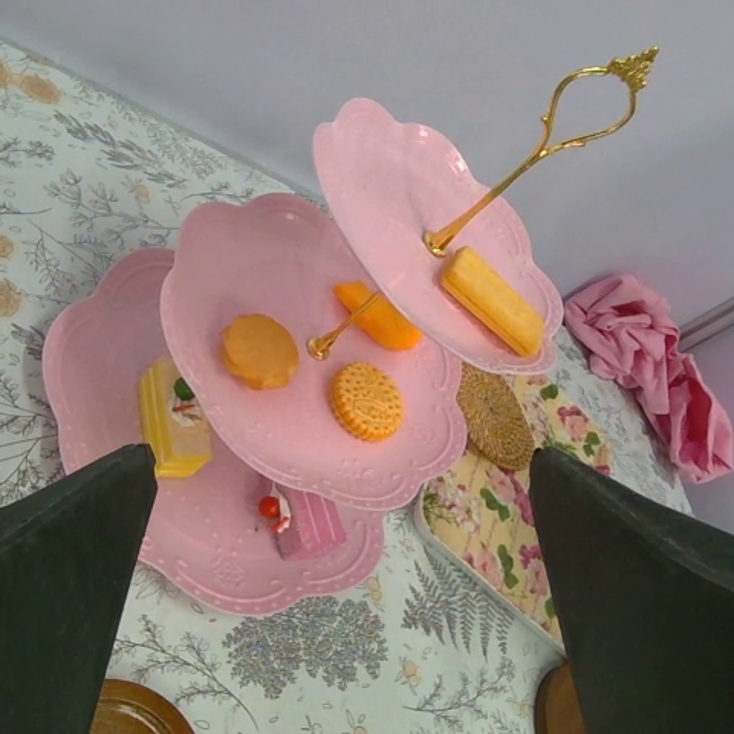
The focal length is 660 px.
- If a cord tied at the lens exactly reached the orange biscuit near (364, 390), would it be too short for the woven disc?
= yes
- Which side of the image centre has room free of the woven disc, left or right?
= left
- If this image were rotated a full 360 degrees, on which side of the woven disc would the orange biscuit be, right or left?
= left
